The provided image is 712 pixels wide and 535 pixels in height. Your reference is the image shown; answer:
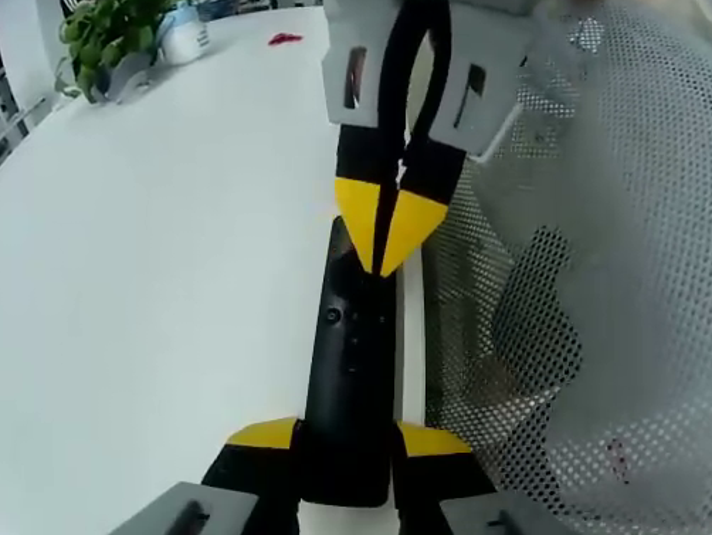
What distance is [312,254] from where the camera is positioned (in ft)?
0.594

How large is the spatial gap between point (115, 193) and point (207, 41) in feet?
1.643

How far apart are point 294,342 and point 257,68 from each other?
0.449 meters

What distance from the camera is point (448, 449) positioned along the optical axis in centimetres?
8.0

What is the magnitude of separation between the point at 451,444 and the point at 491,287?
0.120 metres

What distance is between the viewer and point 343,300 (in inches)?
5.80

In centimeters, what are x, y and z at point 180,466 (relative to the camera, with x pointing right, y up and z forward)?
(-8.8, -9.9, 10.6)

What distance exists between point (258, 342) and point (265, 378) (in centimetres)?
2.0

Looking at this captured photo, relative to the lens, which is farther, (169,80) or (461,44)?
(169,80)

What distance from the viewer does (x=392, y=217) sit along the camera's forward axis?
0.133 meters

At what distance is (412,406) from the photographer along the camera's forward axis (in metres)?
0.129

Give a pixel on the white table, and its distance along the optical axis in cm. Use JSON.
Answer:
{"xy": [122, 263], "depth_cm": 17.2}

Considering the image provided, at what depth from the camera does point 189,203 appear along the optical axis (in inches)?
8.09

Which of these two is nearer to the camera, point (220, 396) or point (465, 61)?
point (465, 61)

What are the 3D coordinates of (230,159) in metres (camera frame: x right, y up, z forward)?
(-0.111, 0.096, 0.237)

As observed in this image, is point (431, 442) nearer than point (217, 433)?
Yes

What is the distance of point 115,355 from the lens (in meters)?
0.134

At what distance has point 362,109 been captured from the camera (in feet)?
0.356

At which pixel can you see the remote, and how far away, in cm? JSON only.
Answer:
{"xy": [349, 376], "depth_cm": 12.7}
